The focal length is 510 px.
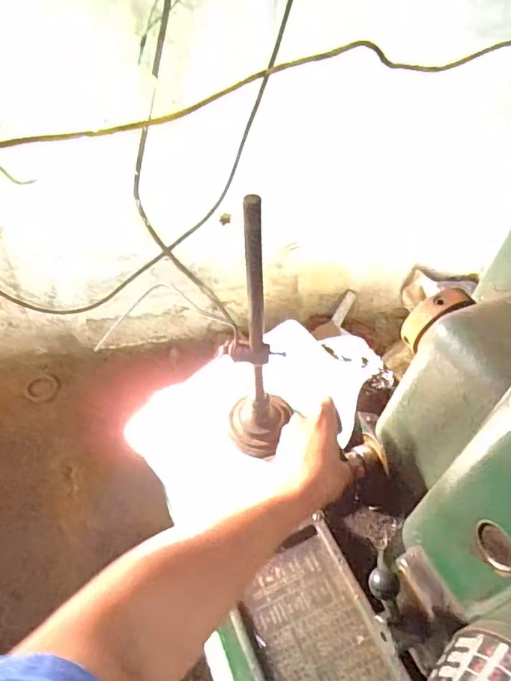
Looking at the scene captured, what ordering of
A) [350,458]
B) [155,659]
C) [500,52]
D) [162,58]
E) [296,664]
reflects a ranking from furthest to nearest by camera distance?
[500,52]
[162,58]
[350,458]
[296,664]
[155,659]

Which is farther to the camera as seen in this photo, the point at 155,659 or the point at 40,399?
the point at 40,399

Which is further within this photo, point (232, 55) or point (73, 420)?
point (73, 420)

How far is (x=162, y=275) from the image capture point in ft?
5.39

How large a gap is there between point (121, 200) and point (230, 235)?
37.8cm

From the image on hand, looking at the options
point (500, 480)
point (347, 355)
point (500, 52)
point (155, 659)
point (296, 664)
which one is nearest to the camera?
point (155, 659)

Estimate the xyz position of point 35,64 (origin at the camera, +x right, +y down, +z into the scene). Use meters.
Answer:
(-0.490, -0.616, 1.147)

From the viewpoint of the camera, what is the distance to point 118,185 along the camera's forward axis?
4.308 ft

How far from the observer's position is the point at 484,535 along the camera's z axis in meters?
0.39

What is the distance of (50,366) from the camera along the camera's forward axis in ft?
5.82

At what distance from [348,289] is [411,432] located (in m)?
1.42

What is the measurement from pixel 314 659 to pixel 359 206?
5.049 feet

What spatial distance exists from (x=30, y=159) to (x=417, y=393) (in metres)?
1.08

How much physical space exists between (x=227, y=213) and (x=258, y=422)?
1.07 m

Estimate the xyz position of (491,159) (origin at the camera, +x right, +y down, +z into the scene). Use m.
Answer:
(0.743, -0.570, 1.621)

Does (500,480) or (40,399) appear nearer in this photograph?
(500,480)

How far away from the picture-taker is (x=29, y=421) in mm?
1676

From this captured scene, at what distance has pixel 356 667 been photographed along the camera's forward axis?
49.3 centimetres

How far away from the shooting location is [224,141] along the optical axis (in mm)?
1368

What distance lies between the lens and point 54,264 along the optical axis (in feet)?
5.09

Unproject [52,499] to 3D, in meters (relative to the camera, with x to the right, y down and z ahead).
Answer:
(-0.598, 0.468, 1.513)

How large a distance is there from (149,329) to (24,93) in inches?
33.81

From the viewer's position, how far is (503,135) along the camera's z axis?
1.54 meters
